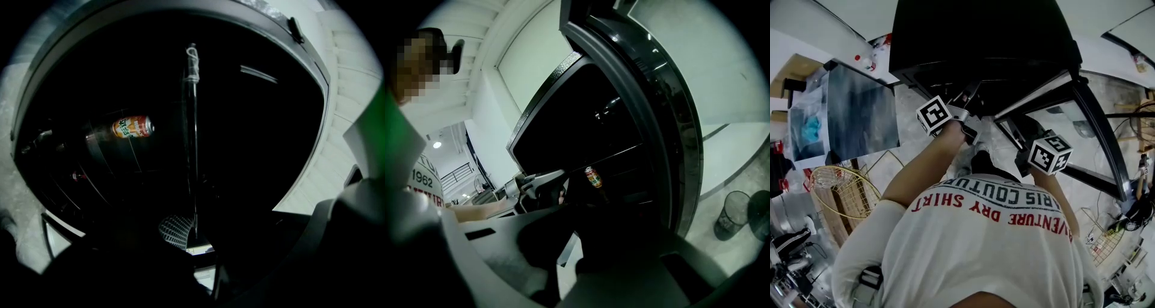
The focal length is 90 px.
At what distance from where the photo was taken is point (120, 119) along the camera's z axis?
7.77 inches

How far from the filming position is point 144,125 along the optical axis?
20.6cm

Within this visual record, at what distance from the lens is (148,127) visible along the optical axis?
0.213 metres

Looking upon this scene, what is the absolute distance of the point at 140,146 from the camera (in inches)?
11.82

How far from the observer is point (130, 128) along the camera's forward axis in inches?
7.90

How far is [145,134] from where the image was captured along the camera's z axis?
0.220 m

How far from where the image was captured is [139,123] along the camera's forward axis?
0.659ft
